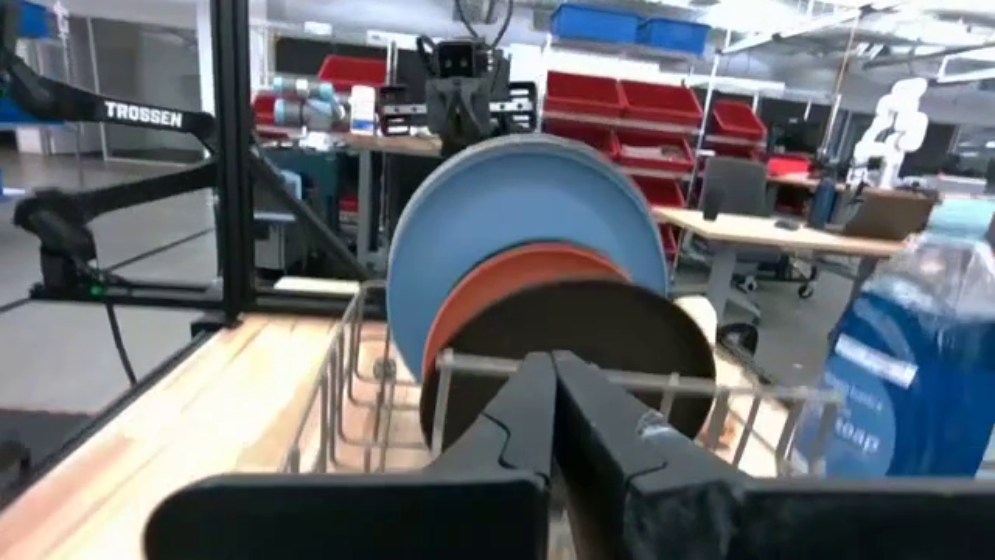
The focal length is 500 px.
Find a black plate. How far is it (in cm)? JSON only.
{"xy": [599, 318], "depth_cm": 30.1}
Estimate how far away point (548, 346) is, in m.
0.307
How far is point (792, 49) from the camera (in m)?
4.253
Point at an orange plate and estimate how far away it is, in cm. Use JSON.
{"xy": [537, 263], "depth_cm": 37.3}
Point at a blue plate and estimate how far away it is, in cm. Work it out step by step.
Pixel: (526, 189)
Edges: (387, 281), (640, 194)
Size in the image = sqrt((640 - 387)^2 + (281 - 194)^2) = 268 px
Actual size ≈ 25.6 cm
Distance from the camera = focal length * actual size / size in the image = 500 * 25.6 / 268 = 47.8 cm
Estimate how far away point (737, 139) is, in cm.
361.0
